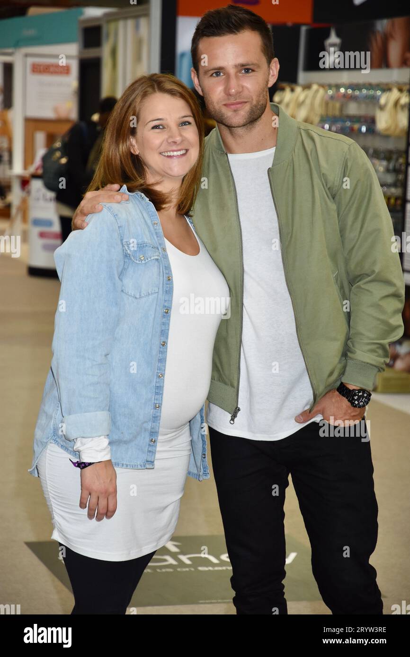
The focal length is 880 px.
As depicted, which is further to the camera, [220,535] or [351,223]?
[220,535]

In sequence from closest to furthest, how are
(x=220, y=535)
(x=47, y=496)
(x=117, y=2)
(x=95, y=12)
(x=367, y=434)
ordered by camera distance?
(x=47, y=496)
(x=367, y=434)
(x=220, y=535)
(x=117, y=2)
(x=95, y=12)

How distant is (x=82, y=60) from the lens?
426 inches

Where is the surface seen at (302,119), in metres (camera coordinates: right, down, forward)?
(0.80, -1.71, 7.20)

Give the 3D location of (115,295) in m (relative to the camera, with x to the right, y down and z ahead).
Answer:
(-0.20, -0.07, 1.97)

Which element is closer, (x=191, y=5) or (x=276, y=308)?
(x=276, y=308)

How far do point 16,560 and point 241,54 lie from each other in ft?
7.61

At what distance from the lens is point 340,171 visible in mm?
2311

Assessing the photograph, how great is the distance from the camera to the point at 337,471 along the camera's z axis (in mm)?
2318

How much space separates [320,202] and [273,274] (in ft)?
0.74

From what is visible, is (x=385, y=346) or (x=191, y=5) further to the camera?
(x=191, y=5)

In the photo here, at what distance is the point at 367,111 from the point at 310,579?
444 centimetres

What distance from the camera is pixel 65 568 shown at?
3617mm

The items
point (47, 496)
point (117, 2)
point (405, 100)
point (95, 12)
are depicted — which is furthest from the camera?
point (95, 12)

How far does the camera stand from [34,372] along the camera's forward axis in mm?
6809

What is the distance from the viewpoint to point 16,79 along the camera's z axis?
1716 centimetres

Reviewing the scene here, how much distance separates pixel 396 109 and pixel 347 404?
15.0ft

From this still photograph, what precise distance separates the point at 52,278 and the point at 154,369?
985 cm

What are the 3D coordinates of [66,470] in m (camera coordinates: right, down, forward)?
(-0.32, 0.33, 2.03)

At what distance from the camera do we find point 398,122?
6.41 metres

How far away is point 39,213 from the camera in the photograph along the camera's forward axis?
11.3 m

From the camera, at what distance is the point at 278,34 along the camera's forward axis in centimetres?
739

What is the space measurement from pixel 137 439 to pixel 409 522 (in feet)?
8.16
